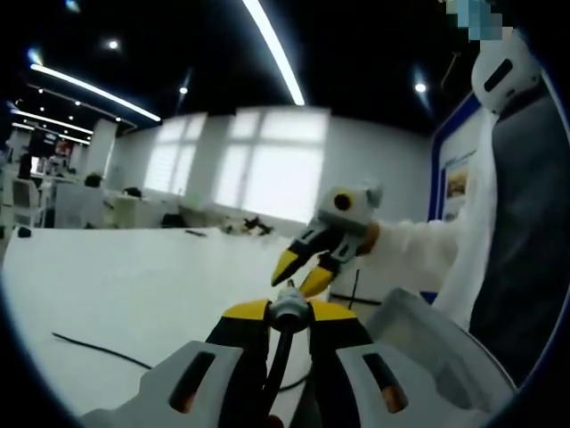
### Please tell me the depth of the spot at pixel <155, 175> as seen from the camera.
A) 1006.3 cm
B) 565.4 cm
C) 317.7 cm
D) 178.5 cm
C

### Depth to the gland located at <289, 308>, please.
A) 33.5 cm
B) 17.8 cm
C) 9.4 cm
C

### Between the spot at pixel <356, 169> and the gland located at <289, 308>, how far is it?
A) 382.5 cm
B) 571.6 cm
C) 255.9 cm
C

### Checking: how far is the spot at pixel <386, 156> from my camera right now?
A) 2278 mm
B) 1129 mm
A

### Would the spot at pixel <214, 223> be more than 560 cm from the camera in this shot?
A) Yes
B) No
B

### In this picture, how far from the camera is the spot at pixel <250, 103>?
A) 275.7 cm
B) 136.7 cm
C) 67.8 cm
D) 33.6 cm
A

